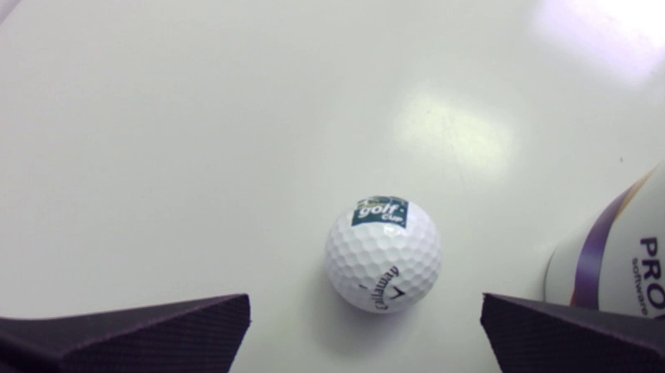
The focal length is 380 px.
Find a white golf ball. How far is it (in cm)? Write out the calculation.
Position in the image: (384, 244)
Edge pixels: (338, 291), (430, 218)
Apparent span = √((430 − 338)² + (291 − 218)²) = 117 px
Actual span ≈ 4.0 cm
Depth = focal length × actual span ÷ apparent span = 380 × 4.0 ÷ 117 = 13.0 cm
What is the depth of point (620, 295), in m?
0.10
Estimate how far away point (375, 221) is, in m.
0.12
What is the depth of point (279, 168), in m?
0.17
